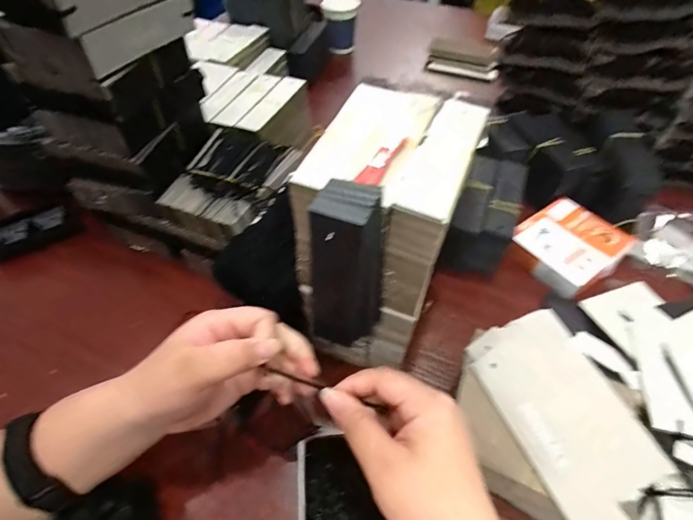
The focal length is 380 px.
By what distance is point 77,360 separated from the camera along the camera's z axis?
0.451 meters

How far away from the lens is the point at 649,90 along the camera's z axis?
19.05 inches

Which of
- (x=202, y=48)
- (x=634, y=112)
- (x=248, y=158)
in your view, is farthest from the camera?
(x=202, y=48)

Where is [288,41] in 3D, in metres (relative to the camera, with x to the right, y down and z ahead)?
(-0.102, -0.385, 0.679)

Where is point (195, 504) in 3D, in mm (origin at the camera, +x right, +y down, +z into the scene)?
(-121, 197, 310)

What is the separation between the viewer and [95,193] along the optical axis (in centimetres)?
39.3

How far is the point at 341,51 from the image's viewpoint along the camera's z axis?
812 millimetres

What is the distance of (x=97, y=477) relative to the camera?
0.264 m

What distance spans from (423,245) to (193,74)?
34.3 centimetres

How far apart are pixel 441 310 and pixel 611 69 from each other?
0.380 m

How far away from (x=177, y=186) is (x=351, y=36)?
0.598m

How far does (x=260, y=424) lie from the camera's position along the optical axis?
0.350m

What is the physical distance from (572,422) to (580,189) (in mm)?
319

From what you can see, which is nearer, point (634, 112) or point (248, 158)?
point (248, 158)

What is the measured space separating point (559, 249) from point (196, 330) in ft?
1.293

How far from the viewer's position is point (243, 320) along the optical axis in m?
0.261

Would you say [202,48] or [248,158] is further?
[202,48]

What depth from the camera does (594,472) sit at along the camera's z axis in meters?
0.243

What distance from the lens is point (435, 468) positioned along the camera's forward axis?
197 millimetres

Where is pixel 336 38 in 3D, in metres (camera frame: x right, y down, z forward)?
(-0.021, -0.450, 0.780)

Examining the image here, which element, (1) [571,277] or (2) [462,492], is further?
(1) [571,277]

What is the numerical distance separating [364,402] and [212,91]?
443mm

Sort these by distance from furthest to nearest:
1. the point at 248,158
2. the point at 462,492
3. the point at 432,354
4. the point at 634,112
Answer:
the point at 634,112, the point at 248,158, the point at 432,354, the point at 462,492
